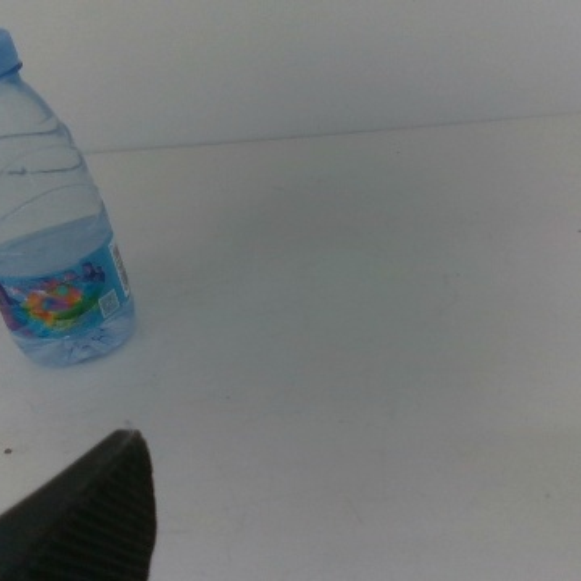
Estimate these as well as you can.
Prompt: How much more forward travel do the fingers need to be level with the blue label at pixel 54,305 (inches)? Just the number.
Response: 9.0

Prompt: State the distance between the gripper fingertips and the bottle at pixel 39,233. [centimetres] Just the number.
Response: 26.8

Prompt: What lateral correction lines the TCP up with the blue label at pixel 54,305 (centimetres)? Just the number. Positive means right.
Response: -14.3

